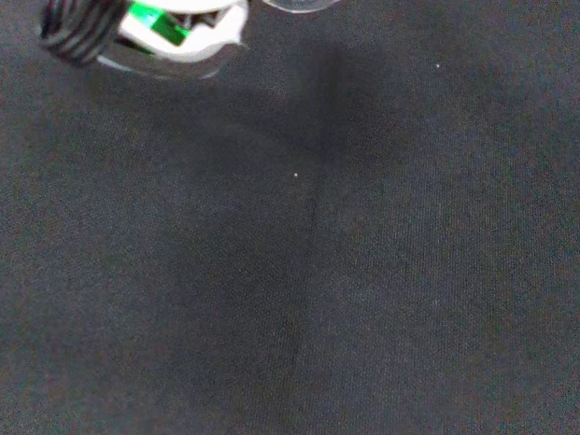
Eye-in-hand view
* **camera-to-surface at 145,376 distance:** 137 millimeters
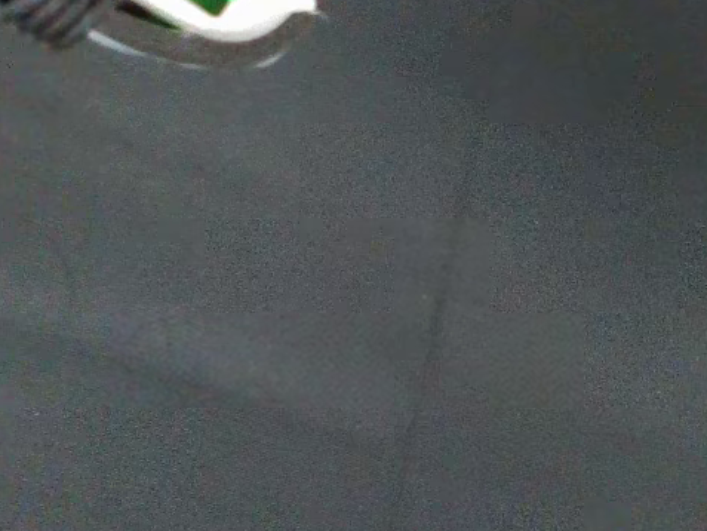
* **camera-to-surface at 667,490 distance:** 329 millimeters
